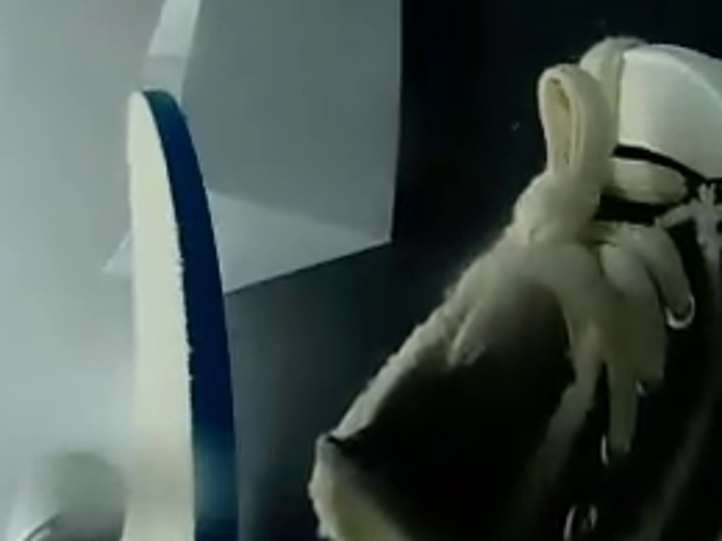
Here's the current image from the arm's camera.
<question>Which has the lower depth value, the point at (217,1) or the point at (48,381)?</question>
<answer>point at (217,1)</answer>
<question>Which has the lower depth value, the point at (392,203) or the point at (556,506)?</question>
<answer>point at (556,506)</answer>
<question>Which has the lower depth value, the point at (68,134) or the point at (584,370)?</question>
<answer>point at (584,370)</answer>
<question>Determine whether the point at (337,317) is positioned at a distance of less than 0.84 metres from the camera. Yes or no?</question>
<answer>yes</answer>
